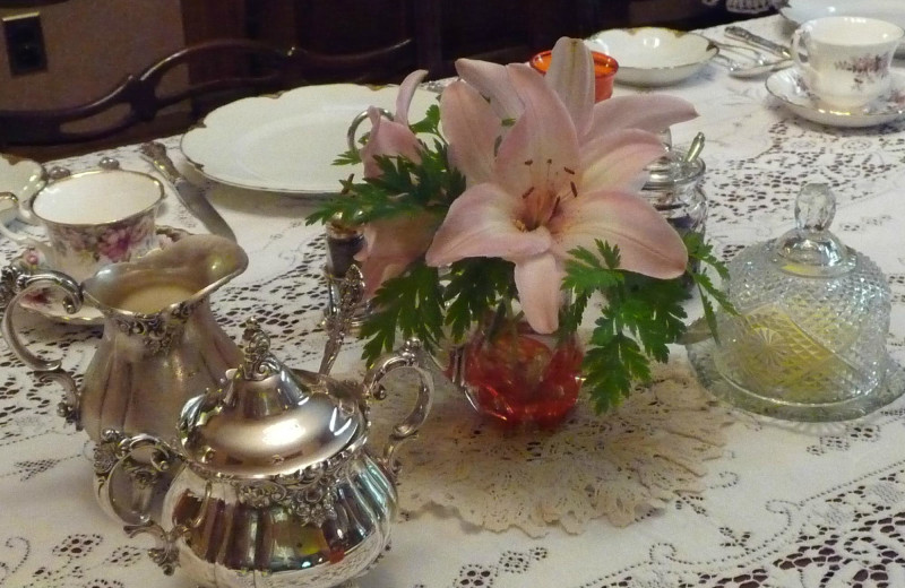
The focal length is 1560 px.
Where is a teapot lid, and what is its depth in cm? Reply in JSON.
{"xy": [269, 418], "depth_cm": 86.5}
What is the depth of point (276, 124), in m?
1.50
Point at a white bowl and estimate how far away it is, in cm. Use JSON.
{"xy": [653, 54], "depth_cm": 166.6}
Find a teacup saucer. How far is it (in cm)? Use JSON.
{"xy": [52, 302], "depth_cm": 117.6}
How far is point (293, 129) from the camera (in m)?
1.49
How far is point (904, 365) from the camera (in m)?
1.10
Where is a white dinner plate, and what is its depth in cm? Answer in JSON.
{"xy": [290, 138], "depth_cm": 147.5}
